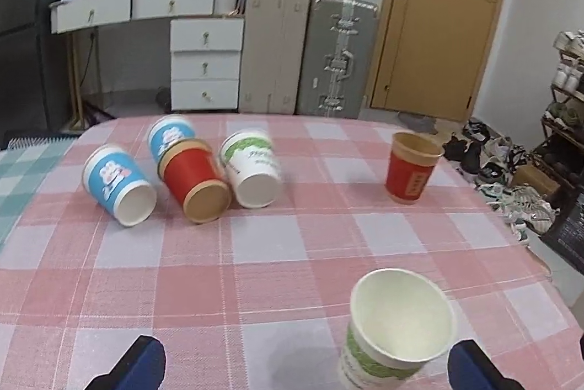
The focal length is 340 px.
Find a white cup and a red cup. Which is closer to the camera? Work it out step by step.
White cup: at (401, 324), depth ≈ 24.2 cm
Red cup: at (417, 154), depth ≈ 41.2 cm
Compare the depths: 24.2 < 41.2
Closer: white cup
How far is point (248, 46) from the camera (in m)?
1.462
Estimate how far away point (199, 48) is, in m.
1.416
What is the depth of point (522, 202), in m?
1.478
